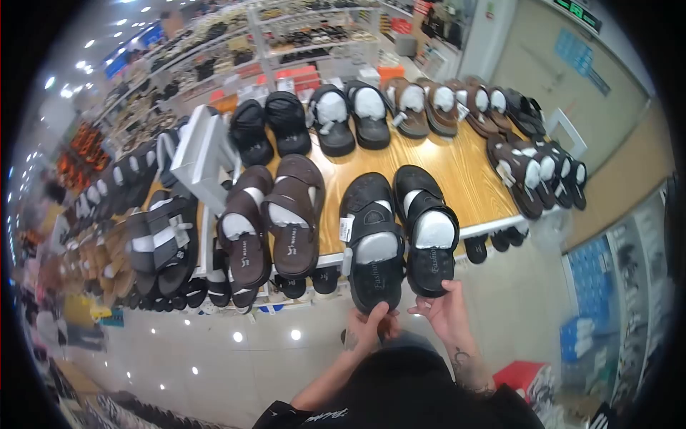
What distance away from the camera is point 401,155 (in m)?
0.501

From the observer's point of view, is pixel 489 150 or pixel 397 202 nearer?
pixel 397 202

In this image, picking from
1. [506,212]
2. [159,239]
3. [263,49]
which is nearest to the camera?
[159,239]

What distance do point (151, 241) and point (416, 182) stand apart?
0.582m

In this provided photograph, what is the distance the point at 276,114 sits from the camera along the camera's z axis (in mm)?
518

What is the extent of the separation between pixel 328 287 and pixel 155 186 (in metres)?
0.653

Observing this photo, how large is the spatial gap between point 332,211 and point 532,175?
0.508 metres

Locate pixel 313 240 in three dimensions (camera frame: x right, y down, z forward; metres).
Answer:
(-0.055, 0.023, 0.391)

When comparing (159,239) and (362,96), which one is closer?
(159,239)

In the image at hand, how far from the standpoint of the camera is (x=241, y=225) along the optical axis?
378mm

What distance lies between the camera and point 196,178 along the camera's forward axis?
13.36 inches

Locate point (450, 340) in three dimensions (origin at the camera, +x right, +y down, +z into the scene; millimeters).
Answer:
(193, 204, 326)

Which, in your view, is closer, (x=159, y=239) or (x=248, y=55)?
(x=159, y=239)

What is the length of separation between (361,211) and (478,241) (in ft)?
2.129

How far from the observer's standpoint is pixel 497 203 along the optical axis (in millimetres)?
445

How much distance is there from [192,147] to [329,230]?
33.3 cm

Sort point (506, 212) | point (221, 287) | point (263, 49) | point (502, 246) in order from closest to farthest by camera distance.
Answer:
point (506, 212), point (221, 287), point (502, 246), point (263, 49)

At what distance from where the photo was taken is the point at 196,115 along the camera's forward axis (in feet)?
1.153

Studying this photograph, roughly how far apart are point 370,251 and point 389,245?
3.1 centimetres

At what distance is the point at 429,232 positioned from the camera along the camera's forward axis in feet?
1.126

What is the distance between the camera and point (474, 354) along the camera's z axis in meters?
0.304

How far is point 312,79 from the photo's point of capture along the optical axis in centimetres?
179.8

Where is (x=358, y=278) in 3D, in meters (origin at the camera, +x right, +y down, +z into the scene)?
(0.026, 0.089, 0.376)
